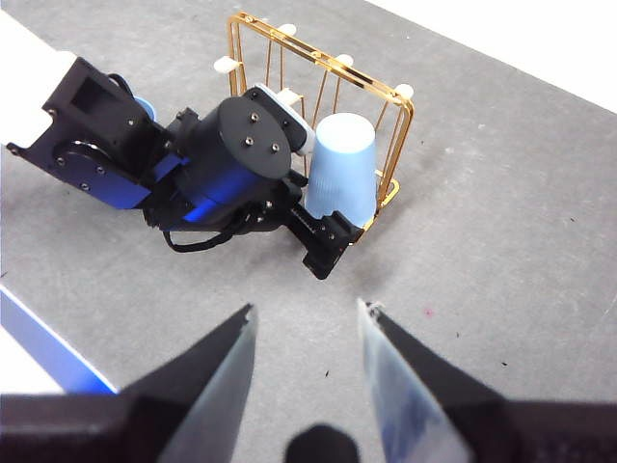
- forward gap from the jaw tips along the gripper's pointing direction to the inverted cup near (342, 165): 27.8 cm
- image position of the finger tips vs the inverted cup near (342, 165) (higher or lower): lower
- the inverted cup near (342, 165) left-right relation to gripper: right
